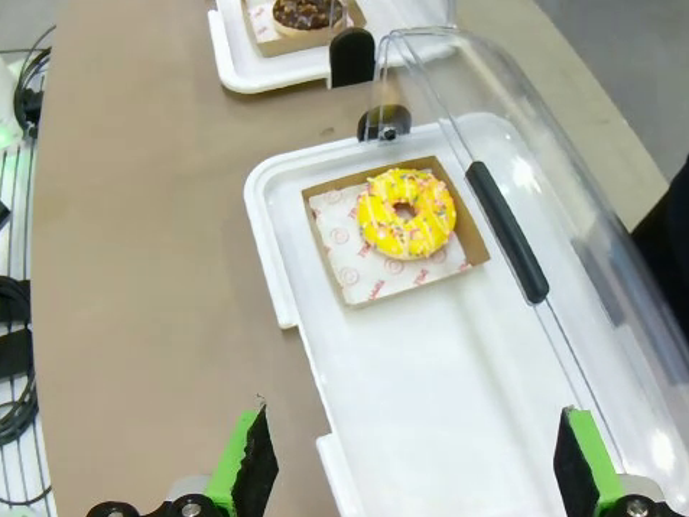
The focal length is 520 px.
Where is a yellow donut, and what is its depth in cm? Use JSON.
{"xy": [400, 237], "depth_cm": 48.0}
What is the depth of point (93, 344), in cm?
43.5
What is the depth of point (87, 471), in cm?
38.3
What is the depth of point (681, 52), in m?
2.222
